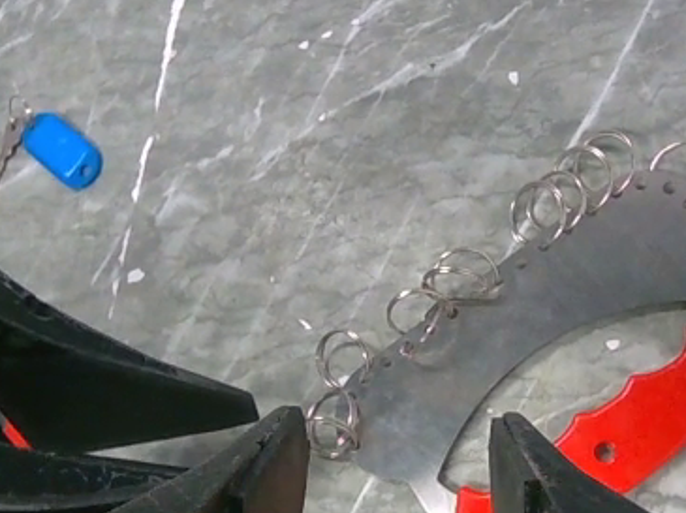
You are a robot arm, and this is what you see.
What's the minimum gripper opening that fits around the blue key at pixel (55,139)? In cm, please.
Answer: 2.3
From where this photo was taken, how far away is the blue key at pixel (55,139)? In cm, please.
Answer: 33.6
